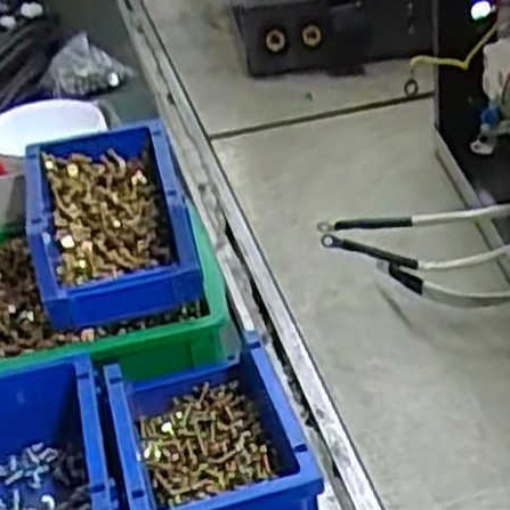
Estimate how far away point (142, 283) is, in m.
0.597
